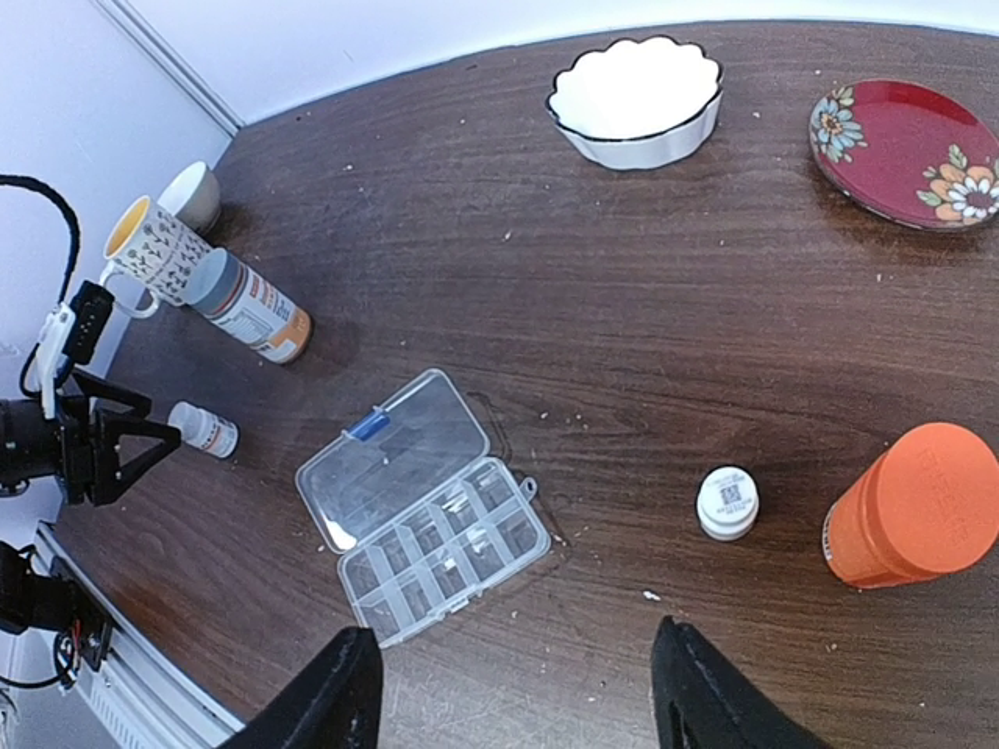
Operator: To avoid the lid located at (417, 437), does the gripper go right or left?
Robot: right
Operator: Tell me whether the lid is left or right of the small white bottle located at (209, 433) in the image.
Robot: right
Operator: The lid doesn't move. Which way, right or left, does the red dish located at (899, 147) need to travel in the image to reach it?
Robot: left
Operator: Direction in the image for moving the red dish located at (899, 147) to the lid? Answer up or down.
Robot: down
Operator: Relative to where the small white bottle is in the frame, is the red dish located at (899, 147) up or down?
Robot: up
